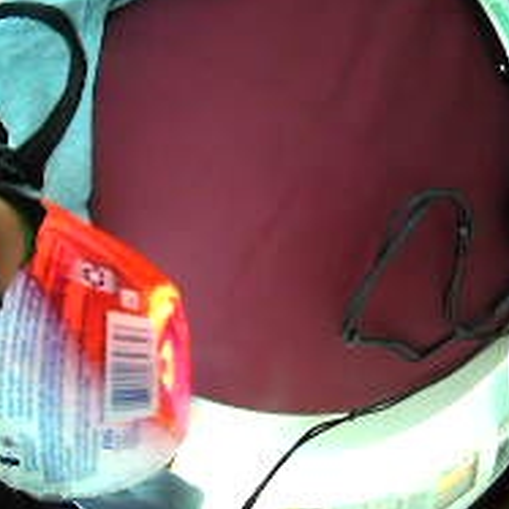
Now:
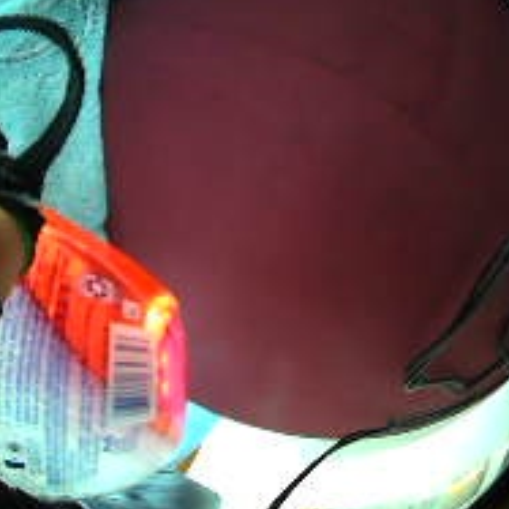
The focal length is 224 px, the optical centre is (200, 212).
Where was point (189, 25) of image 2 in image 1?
[164, 51]
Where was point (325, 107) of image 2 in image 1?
[254, 113]
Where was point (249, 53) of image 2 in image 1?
[204, 75]
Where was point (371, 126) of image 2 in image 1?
[288, 126]
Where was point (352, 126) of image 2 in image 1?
[274, 126]
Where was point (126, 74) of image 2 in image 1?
[114, 84]
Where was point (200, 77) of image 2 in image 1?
[169, 91]
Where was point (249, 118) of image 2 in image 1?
[201, 121]
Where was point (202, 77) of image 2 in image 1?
[171, 91]
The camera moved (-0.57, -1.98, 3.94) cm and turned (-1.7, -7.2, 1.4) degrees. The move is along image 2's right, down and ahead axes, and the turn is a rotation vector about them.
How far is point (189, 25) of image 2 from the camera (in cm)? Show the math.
Same point in image 1: (164, 51)
Lens distortion: too large to triangulate
Depth: about 9.0 cm
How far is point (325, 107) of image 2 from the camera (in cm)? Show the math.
Same point in image 1: (254, 113)
Lens distortion: too large to triangulate
Depth: about 7.7 cm
